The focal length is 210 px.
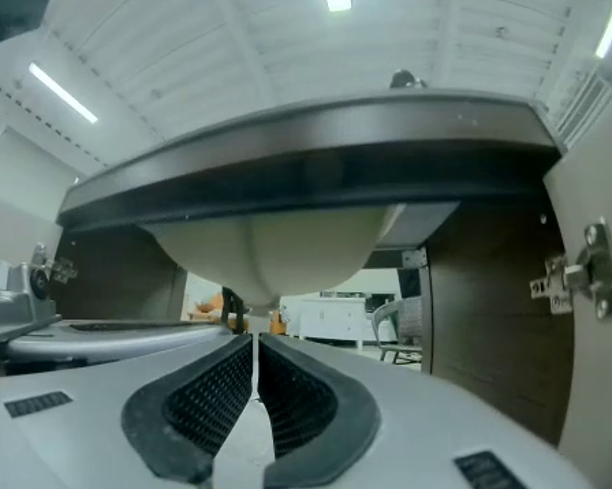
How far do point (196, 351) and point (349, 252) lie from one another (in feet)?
0.81

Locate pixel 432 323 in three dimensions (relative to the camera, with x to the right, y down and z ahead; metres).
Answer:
(0.302, 0.182, 0.458)

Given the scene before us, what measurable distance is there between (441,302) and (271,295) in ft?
1.19

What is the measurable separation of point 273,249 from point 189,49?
97.96 inches

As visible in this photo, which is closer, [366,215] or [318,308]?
[366,215]

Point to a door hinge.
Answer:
(582, 271)

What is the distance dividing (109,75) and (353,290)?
16.399 feet

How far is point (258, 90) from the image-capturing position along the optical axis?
1.83 meters

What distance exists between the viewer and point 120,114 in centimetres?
176.4

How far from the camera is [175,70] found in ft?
4.94

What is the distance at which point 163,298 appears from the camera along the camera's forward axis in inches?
20.68

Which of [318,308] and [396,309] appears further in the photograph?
[318,308]

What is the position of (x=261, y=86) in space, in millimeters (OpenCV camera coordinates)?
(-400, -1710, 1848)

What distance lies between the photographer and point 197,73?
1.61m

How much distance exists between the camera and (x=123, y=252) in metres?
0.39

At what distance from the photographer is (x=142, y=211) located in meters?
0.19

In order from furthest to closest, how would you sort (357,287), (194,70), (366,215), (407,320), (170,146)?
(357,287) > (194,70) > (407,320) > (366,215) > (170,146)

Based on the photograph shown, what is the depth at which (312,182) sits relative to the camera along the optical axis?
15.9 centimetres
